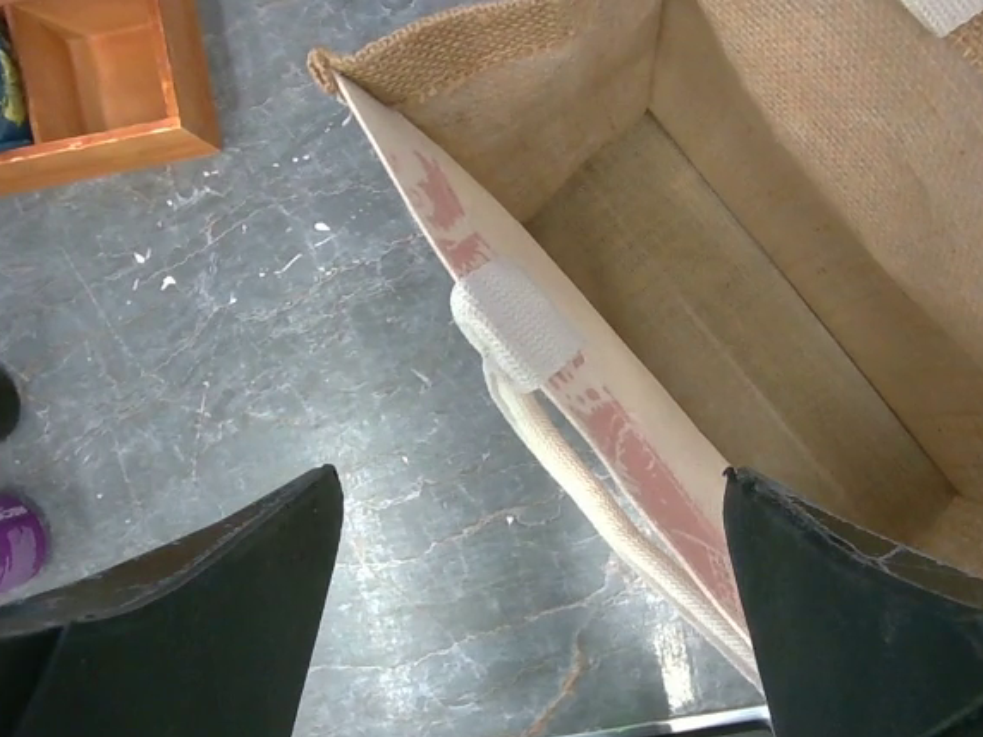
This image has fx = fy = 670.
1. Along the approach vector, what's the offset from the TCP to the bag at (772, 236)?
252 mm.
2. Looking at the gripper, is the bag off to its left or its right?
Right.
